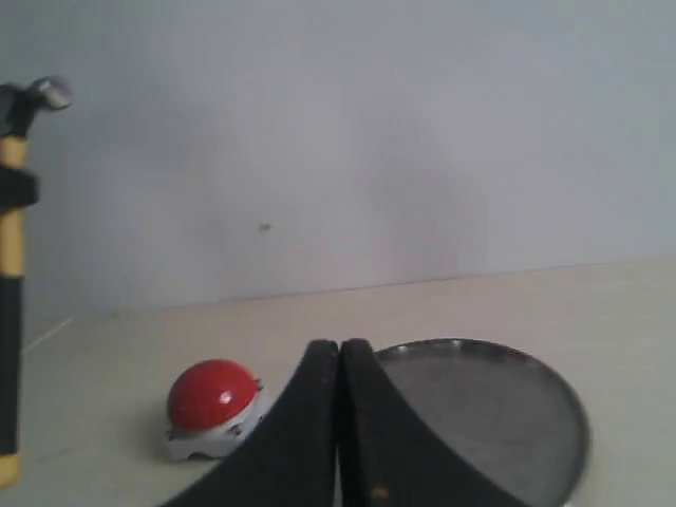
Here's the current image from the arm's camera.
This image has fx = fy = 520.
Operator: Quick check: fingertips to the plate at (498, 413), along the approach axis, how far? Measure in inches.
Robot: 11.2 in
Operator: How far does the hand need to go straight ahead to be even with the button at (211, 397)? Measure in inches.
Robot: 12.1 in
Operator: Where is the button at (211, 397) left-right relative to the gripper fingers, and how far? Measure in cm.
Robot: left: 11.4 cm
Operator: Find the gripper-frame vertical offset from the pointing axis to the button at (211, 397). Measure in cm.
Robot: down: 24.2 cm
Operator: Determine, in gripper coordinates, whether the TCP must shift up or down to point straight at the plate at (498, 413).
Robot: down
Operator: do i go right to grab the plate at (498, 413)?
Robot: yes
